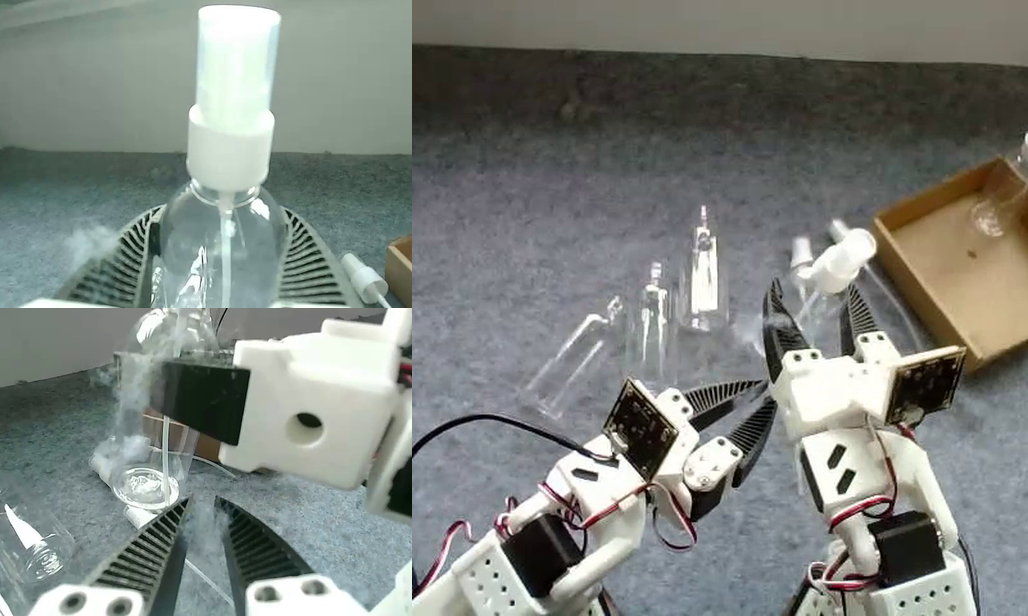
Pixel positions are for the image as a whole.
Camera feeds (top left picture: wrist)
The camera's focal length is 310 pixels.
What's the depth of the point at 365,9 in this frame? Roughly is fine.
around 37 centimetres
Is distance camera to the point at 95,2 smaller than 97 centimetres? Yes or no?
yes
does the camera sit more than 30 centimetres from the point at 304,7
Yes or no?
yes
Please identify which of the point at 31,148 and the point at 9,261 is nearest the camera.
the point at 9,261
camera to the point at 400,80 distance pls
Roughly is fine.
around 39 centimetres
